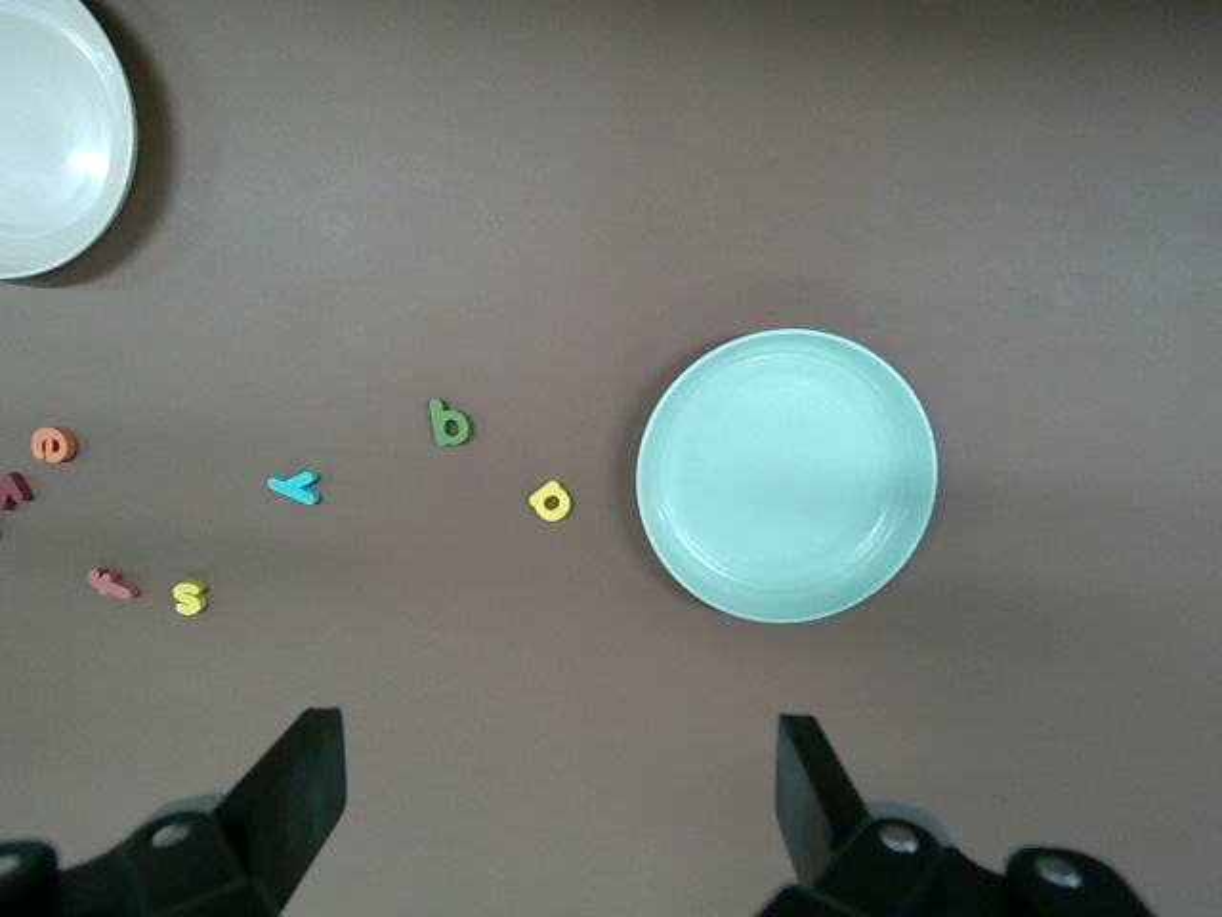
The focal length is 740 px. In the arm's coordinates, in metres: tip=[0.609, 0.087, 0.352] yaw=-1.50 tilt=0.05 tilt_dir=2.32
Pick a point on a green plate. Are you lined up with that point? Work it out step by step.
Green plate: at (787, 472)
Where the gripper would land: (616, 470)
Offset right in the image ~ 0.117 m
Offset up in the image ~ -0.001 m
Image right, in the arm's axes = (cos(yaw), sin(yaw)) = (cos(-1.50), sin(-1.50)) = (0.071, -0.997)
Image up, in the arm's axes = (-sin(yaw), cos(yaw)) = (0.997, 0.071)
Move = offset right * image right + offset up * image up = 0.117 * (0.071, -0.997) + (-0.001) * (0.997, 0.071) = (0.007, -0.117) m
New position = tip + move = (0.609, 0.087) + (0.007, -0.117) = (0.616, -0.030) m
Length of the move = sqrt(0.007**2 + (-0.117)**2) = 0.117 m
Lined up (within 0.02 m)? 0.117 >= 0.02, so no
